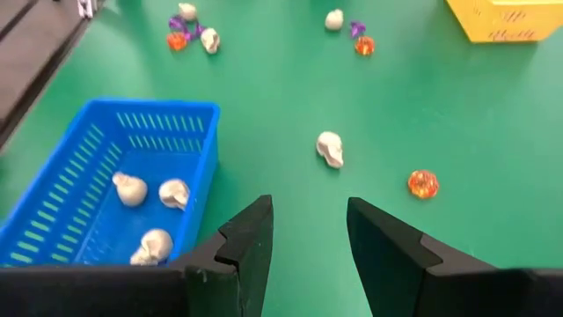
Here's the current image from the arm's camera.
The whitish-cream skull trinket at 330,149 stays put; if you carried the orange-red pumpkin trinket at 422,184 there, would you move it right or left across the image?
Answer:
left
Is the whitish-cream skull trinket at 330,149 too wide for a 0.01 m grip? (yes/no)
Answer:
yes
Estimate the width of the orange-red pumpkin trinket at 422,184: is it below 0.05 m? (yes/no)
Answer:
yes
